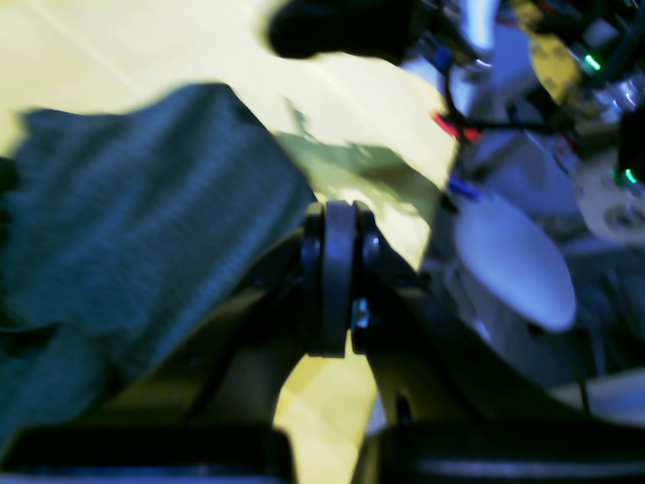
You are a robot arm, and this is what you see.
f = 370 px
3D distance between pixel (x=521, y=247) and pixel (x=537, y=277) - 11.2 cm
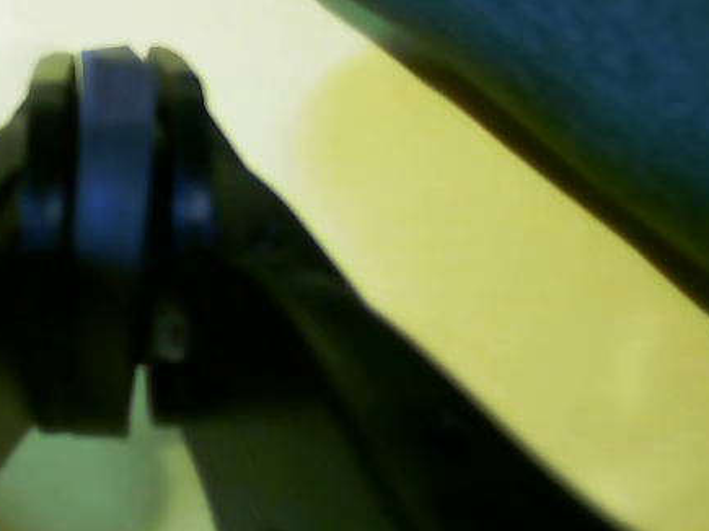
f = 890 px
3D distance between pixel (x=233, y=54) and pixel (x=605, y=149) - 7.2 cm
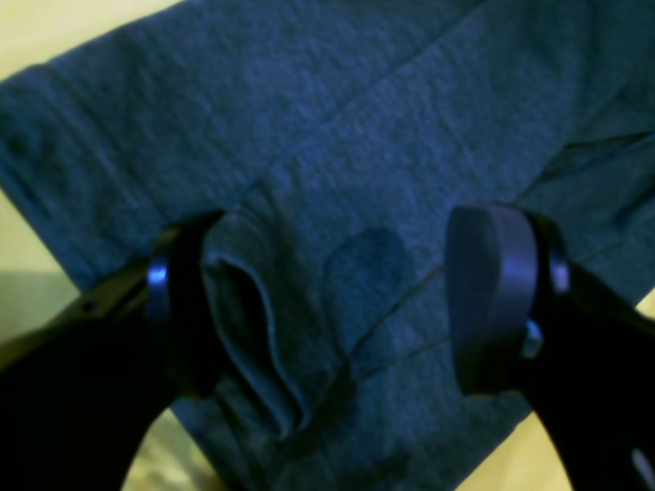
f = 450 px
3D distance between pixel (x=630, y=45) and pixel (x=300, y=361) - 19.1 cm
